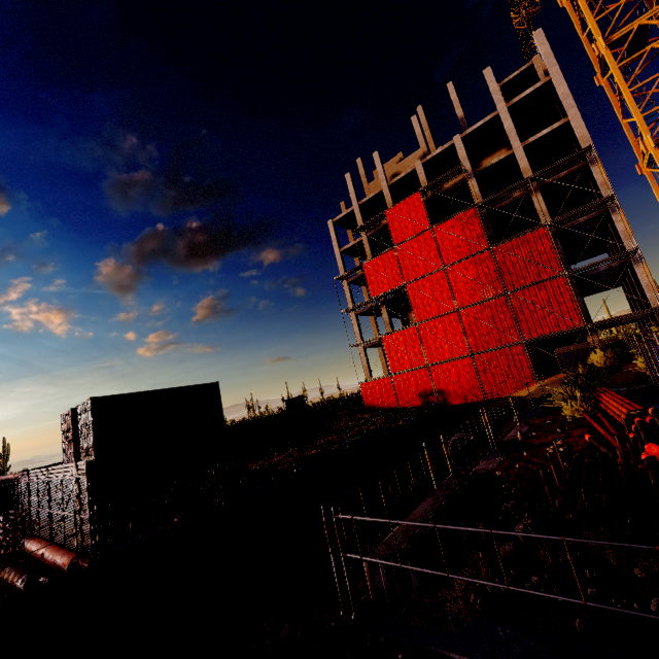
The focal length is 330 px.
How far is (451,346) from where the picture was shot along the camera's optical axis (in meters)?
28.9

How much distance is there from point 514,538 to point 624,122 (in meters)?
19.4

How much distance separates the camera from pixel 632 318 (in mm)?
23125

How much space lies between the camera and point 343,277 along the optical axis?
37906 millimetres

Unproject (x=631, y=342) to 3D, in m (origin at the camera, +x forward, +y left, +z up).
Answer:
(18.44, -16.91, -0.72)

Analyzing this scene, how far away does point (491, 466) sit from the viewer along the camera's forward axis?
954 centimetres

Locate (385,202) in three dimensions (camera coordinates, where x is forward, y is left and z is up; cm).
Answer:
(3884, -662, 1499)

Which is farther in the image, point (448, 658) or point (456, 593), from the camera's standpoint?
point (456, 593)

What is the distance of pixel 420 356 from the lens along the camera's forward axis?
30672 millimetres

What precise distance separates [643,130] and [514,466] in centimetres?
1457

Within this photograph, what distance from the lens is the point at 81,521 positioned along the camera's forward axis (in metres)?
9.80

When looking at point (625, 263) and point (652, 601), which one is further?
point (625, 263)

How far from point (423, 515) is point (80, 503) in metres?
10.2

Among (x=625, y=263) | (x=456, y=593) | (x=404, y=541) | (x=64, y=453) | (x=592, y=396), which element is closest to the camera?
(x=456, y=593)

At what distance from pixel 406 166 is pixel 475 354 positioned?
77.8 ft

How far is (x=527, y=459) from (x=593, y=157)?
25718 millimetres

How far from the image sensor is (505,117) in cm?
2820

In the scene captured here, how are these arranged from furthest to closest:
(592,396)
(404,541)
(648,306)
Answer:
(648,306)
(592,396)
(404,541)

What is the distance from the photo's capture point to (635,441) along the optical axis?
26.3 feet

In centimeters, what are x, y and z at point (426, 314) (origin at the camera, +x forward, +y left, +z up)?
(3036, -897, 138)

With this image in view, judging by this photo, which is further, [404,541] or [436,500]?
[436,500]

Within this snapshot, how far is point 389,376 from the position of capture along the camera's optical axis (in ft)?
107

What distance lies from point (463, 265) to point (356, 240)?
45.4ft
